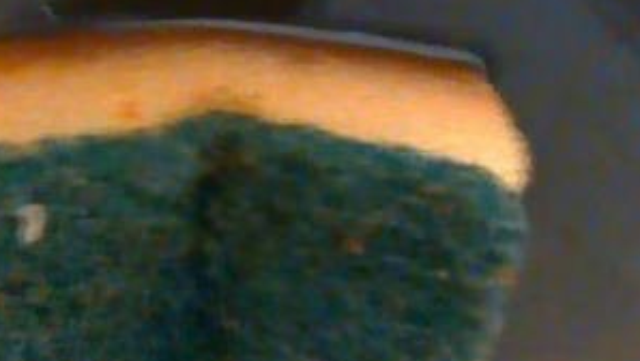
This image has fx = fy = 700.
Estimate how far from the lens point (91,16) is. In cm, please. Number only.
7.2
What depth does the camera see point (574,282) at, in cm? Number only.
9.9
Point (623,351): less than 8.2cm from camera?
no
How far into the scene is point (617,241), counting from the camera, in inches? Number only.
3.9
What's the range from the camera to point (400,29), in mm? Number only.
80
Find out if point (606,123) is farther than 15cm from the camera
no
